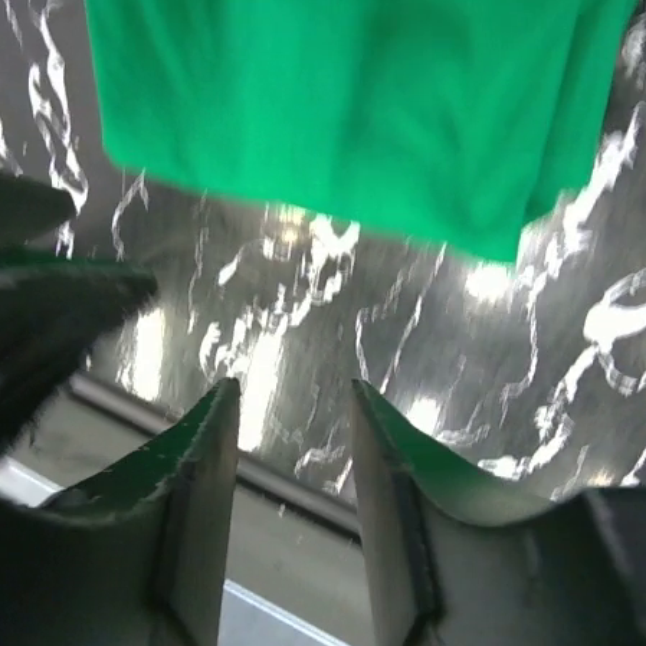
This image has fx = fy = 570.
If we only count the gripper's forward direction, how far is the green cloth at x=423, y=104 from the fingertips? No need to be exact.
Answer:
10 cm
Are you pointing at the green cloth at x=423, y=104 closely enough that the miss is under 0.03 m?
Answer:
Nope
